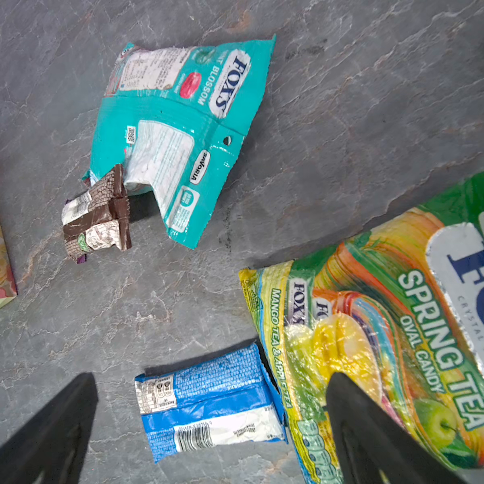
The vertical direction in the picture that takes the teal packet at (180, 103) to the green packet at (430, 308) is down.
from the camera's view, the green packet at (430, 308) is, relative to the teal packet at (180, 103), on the right.
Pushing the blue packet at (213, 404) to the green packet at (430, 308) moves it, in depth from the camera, closer
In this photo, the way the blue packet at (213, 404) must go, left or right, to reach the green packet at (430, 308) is right.
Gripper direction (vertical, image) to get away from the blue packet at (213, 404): up.
